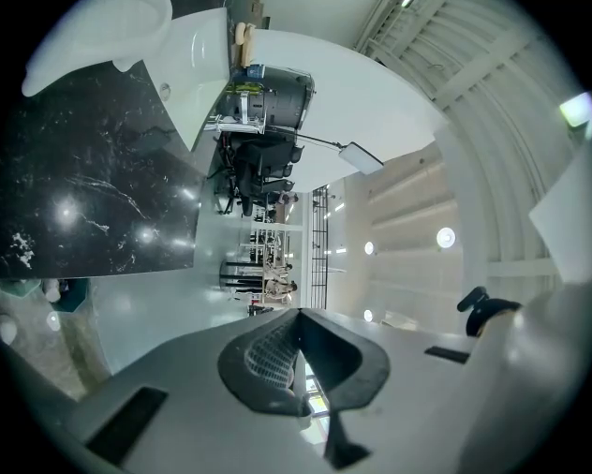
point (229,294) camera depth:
8.8 feet.
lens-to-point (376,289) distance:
20.6 feet.
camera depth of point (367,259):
23.2 feet.
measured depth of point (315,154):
8.1 feet.
